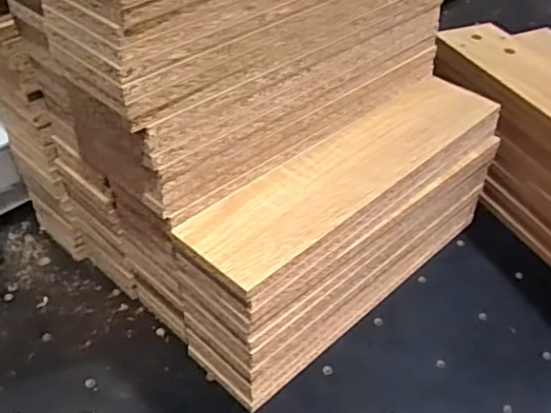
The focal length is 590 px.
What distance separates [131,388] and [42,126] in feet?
0.850

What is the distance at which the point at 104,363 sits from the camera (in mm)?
560

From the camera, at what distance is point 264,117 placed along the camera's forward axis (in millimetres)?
496

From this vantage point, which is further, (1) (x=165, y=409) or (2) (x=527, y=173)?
(2) (x=527, y=173)

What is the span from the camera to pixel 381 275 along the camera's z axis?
59.4 centimetres

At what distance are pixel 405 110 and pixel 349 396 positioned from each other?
29.3 centimetres

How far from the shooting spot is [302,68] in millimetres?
502

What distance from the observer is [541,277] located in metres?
0.664

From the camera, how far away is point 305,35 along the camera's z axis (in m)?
0.485

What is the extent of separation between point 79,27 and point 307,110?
0.216 meters

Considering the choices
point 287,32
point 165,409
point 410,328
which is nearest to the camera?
point 287,32

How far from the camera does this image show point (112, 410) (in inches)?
20.61

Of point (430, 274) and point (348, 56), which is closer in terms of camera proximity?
point (348, 56)

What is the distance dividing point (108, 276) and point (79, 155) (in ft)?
0.513

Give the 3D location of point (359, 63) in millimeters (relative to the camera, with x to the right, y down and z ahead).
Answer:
(79, -134, 560)

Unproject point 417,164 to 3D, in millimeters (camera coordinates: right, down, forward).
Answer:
(131, -39, 545)

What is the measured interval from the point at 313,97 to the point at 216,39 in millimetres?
138

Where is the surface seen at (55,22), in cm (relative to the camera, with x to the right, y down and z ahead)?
(-14.9, -12.5, 40.8)

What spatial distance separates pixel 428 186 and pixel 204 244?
0.243m

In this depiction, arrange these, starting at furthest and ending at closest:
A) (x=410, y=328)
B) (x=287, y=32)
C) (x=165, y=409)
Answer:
(x=410, y=328) > (x=165, y=409) > (x=287, y=32)

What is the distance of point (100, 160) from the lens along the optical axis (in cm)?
51.0

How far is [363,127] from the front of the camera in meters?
0.591

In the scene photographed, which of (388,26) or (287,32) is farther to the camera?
(388,26)
